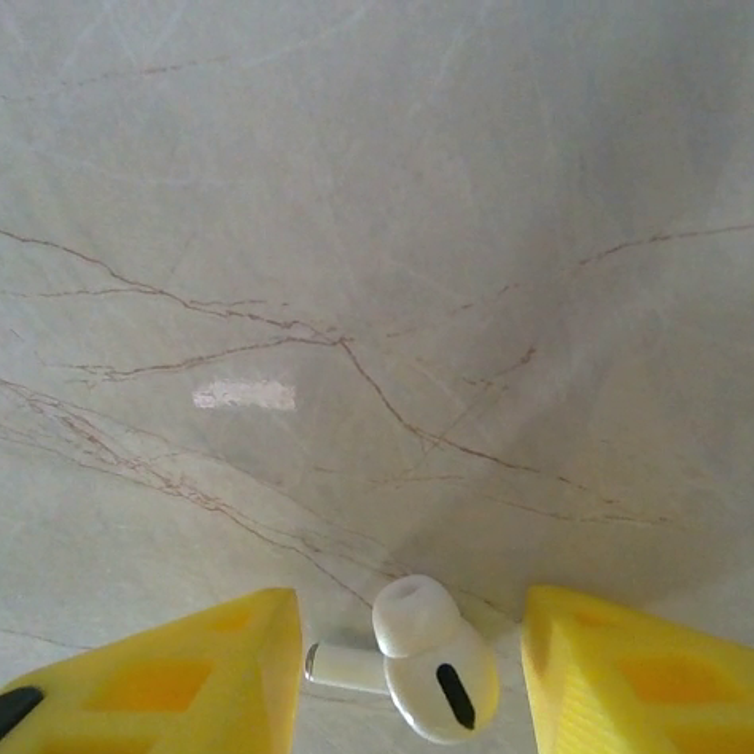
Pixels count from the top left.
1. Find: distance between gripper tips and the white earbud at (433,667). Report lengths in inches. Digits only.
0.3
